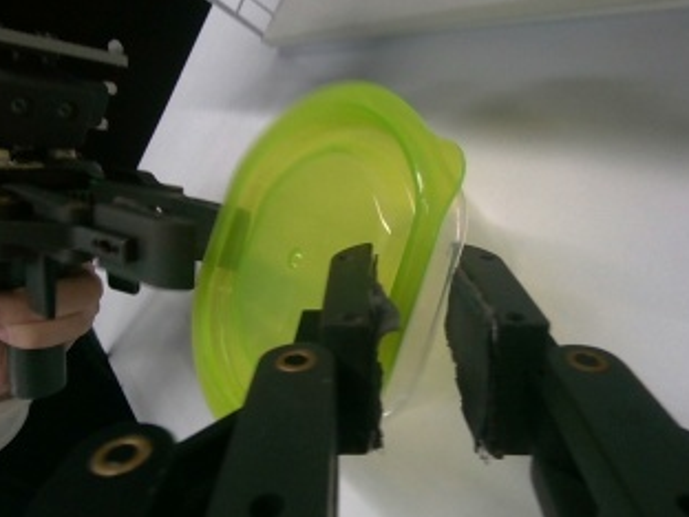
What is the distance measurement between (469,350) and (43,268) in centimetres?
16.1

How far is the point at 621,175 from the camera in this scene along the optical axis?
0.14 meters

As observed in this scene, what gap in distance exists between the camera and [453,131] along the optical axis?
195 millimetres

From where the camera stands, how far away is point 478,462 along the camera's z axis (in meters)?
0.15

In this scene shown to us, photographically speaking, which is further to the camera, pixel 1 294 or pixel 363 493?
pixel 1 294

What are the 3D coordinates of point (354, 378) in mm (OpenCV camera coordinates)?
(2, 18, 74)

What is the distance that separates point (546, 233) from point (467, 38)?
0.10 m

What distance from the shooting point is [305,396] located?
6.2cm

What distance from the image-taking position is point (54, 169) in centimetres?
21.8

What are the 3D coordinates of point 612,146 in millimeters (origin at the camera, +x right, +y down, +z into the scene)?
(83, -34, 143)

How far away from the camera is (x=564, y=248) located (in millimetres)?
145

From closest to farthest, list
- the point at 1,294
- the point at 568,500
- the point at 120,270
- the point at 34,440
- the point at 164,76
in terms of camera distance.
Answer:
the point at 568,500
the point at 120,270
the point at 1,294
the point at 34,440
the point at 164,76

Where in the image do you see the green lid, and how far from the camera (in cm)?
(292, 246), 15.0 cm

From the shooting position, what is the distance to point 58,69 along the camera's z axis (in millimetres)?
226

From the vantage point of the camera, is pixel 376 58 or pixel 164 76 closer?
pixel 376 58

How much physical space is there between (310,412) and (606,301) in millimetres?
107

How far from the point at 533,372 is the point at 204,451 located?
0.158 feet

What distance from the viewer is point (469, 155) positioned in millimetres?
185
